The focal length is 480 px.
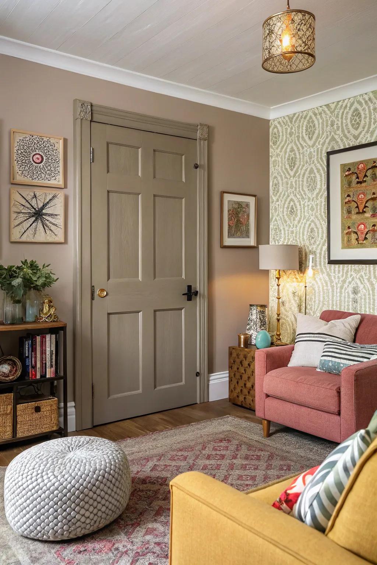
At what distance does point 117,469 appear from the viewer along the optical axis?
2188 millimetres

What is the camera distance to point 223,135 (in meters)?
4.35

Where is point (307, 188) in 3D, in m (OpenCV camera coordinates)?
(1.09, -0.85, 4.38)

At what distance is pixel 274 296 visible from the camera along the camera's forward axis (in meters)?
4.71

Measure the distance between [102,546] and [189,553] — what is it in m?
0.94

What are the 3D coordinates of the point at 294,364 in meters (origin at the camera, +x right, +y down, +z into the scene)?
(0.75, 0.58, 3.39)

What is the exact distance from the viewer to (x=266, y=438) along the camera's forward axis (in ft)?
10.9

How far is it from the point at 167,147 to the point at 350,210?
1.61m

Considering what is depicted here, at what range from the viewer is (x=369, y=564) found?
938 millimetres

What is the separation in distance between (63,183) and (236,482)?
229 cm

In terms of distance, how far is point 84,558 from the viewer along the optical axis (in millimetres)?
1956

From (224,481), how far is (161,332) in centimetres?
159

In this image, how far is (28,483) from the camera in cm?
204

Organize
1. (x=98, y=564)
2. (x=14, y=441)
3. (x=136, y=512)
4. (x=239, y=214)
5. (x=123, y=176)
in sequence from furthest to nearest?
1. (x=239, y=214)
2. (x=123, y=176)
3. (x=14, y=441)
4. (x=136, y=512)
5. (x=98, y=564)

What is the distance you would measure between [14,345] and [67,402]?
20.7 inches

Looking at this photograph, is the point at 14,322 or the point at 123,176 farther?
the point at 123,176

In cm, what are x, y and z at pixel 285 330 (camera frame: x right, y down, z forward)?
(93, 46, 460)

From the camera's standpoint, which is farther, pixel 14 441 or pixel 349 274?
pixel 349 274

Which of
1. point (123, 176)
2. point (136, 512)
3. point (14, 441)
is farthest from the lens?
point (123, 176)

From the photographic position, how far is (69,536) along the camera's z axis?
2053 mm

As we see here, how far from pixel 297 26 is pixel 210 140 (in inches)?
85.6

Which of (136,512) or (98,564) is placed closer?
(98,564)

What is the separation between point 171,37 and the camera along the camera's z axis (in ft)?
10.2
